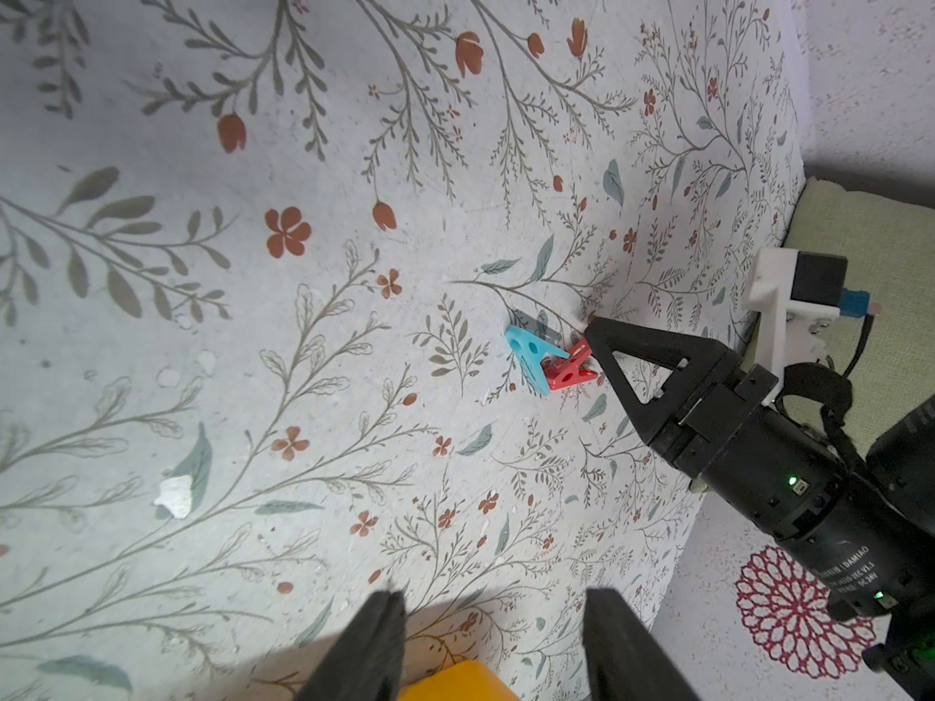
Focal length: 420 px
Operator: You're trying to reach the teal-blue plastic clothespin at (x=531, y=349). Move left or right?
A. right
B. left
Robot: A. right
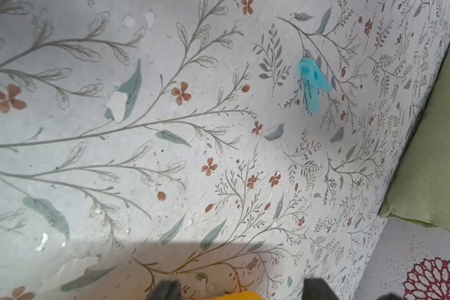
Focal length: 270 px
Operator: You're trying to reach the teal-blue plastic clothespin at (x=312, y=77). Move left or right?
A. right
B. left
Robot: A. right
